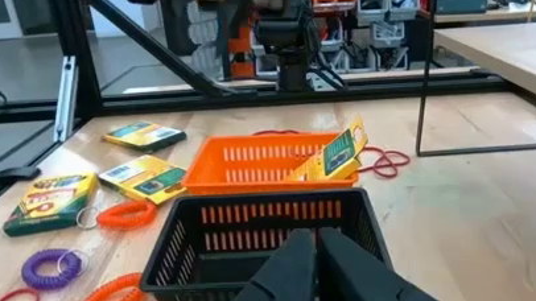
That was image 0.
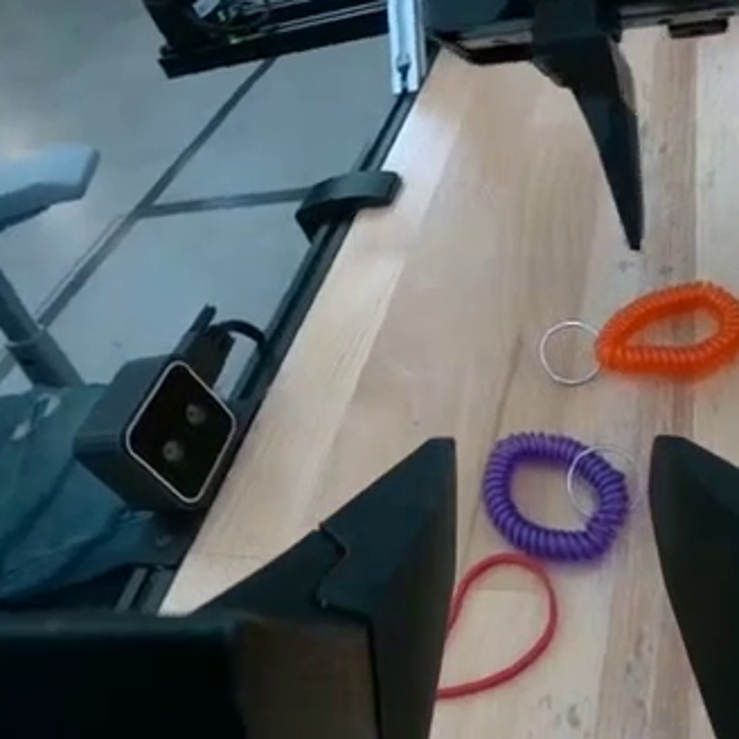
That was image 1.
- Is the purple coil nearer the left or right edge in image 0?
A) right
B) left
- B
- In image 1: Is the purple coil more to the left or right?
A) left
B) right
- B
